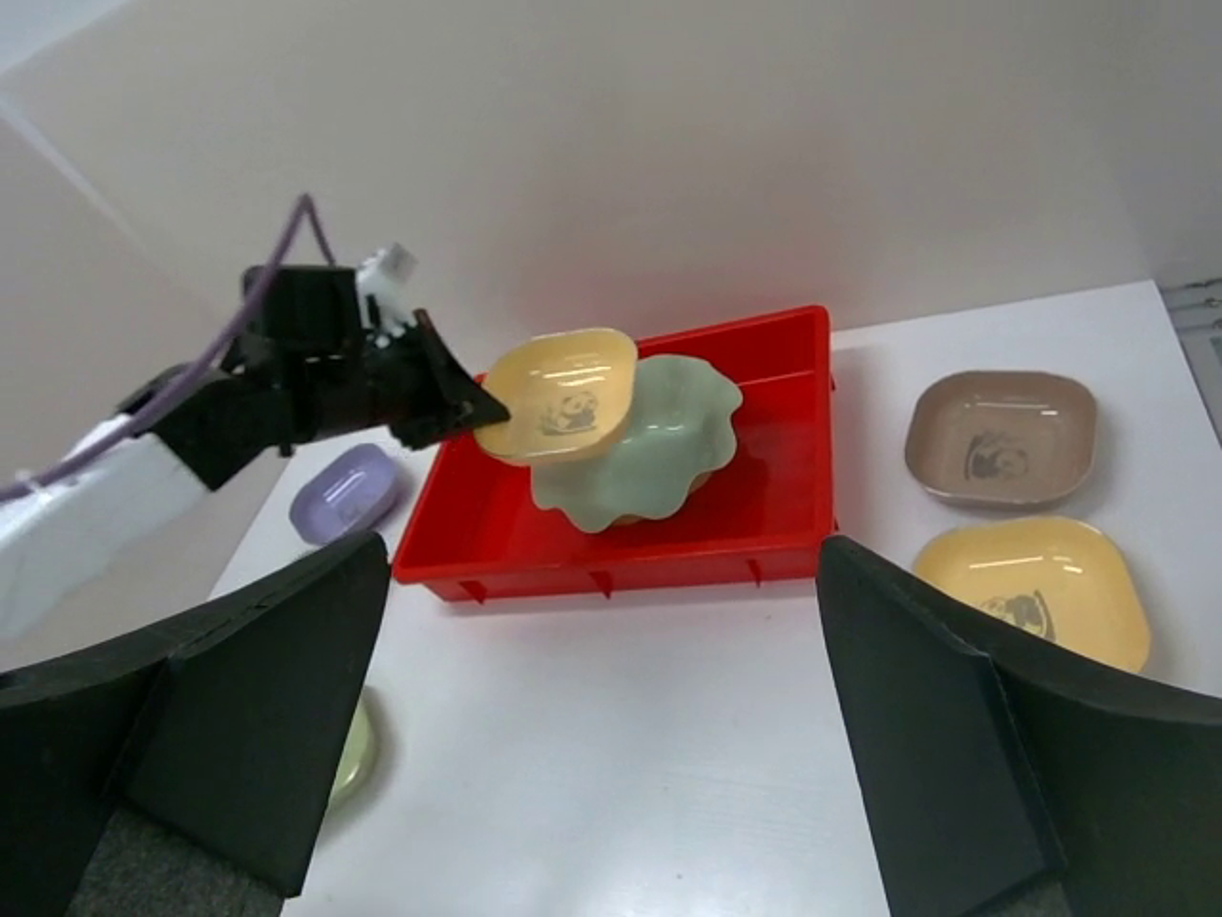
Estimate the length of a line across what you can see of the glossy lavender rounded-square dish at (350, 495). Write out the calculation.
Real size ≈ 14.9 cm
Edge pixels: (300, 536), (392, 461)
Apparent size = √((392 − 300)² + (536 − 461)²) = 119 px
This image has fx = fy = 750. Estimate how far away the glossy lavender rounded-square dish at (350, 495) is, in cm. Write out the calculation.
Depth = focal length × real size / apparent size = 750 × 14.9 / 119 = 93.9 cm
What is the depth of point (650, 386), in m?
0.782
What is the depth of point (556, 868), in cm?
56.8
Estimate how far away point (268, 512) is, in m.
1.042
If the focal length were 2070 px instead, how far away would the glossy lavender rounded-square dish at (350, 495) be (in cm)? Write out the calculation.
Depth = focal length × real size / apparent size = 2070 × 14.9 / 119 = 259.2 cm
